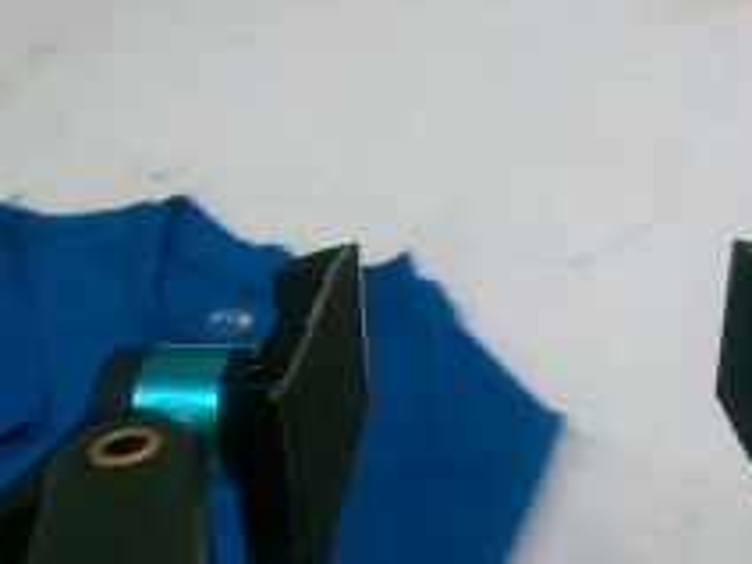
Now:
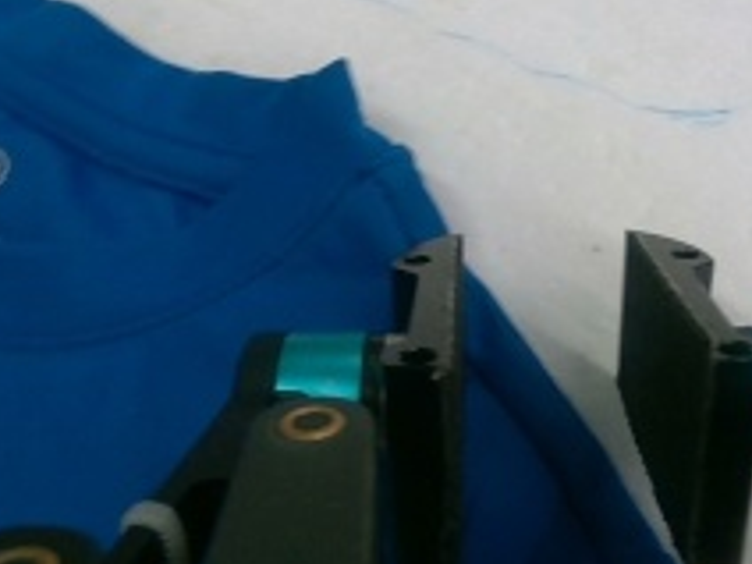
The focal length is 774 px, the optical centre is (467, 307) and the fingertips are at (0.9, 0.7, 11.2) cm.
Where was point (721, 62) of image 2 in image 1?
[582, 235]
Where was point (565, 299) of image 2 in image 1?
[540, 366]
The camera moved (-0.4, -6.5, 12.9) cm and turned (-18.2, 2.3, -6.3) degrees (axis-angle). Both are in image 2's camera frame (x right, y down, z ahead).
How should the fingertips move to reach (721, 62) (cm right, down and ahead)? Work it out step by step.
In image 1: (582, 235)
Lens distortion: small
Without the rotation = (582, 235) rotated by (18.2, -2.3, 6.3) degrees = (580, -15)
Disparity in x = 580 - 721 = -141 px
Pixels from centre = 580 - 467 = 113 px
Depth = (focal length × move right - pixels from centre × move ahead) / disparity = (774 × (-0.4) - 113 × 12.9) / (-141) = (-309.6 - 1457.7) / (-141) = -1767.3 / (-141) = 12.5 cm
Right of the camera = (x - centre x) × depth / focal length = (721 - 467) × 12.5 / 774 = 4.1 cm
Down from the camera = (y - centre y) × depth / focal length = (62 - 307) × 12.5 / 774 = -4.0 cm
From the fingertips = (right, down, depth) - fingertips = (4.1, -4.0, 12.5) - (0.9, 0.7, 11.2) = (3.2, -4.7, 1.3) cm
Between the fingers? no
